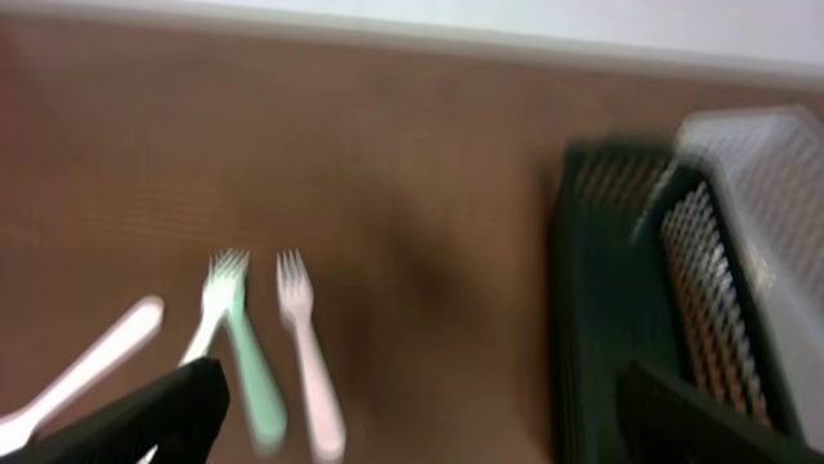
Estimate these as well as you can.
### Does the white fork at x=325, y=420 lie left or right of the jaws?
Left for the white fork at x=325, y=420.

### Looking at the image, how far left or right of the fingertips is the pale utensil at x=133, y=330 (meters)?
Best guess: 0.22 m to the left.

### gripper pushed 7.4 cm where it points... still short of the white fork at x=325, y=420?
yes

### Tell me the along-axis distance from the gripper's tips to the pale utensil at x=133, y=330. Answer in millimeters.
190 mm forward.

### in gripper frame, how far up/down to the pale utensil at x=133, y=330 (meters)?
You'd move 0.14 m down.

